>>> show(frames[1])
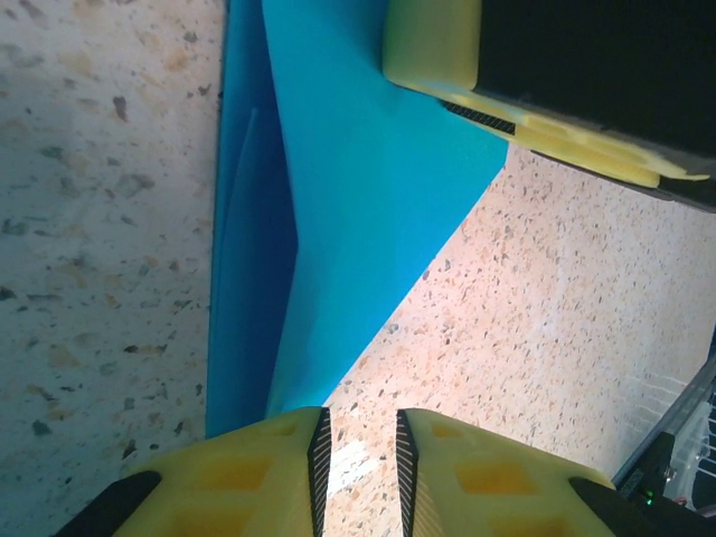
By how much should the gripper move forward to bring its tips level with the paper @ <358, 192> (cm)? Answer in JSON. {"answer_cm": 3.2}
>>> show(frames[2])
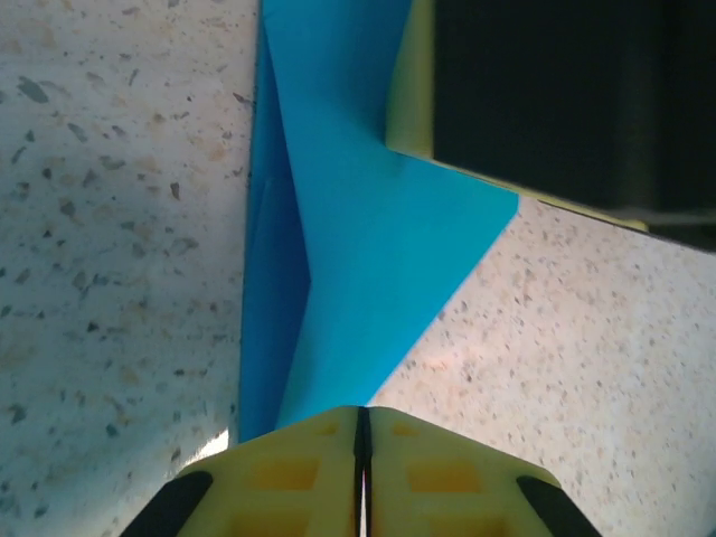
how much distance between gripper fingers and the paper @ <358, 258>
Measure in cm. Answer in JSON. {"answer_cm": 4.5}
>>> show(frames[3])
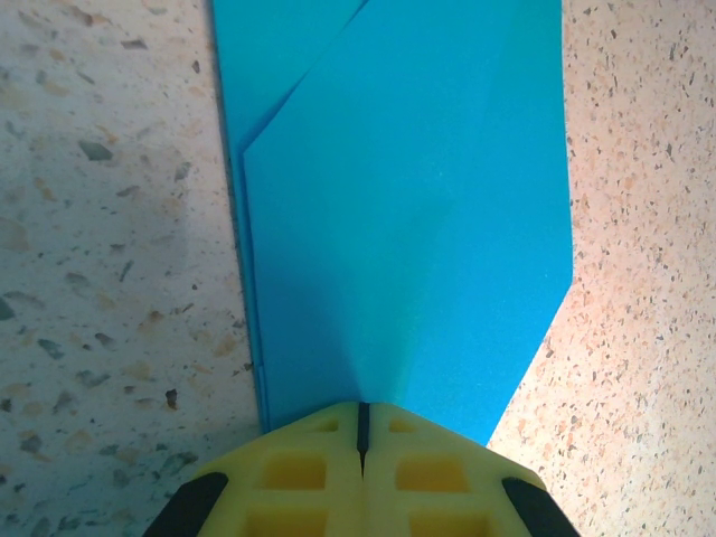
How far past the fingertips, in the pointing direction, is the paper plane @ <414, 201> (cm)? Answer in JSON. {"answer_cm": 3.2}
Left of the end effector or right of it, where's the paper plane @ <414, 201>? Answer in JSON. {"answer": "right"}
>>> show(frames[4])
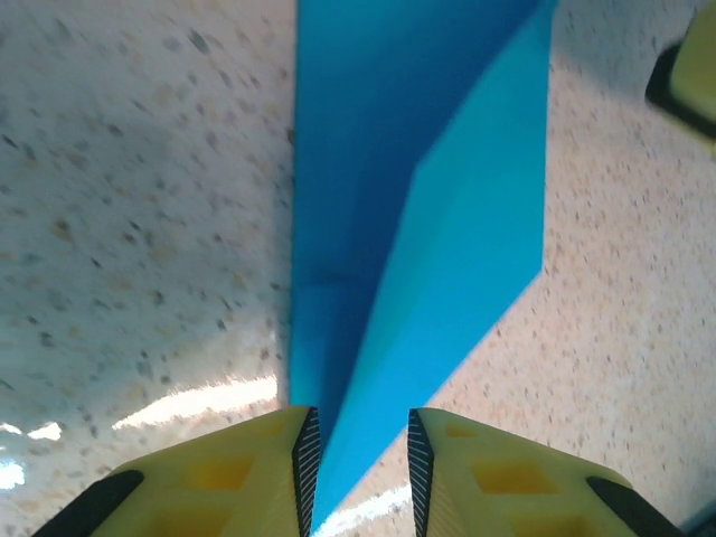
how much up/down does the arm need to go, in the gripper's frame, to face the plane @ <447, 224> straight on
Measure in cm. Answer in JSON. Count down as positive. {"down_cm": -2.0}
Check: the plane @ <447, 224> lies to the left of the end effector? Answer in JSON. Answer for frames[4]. {"answer": false}
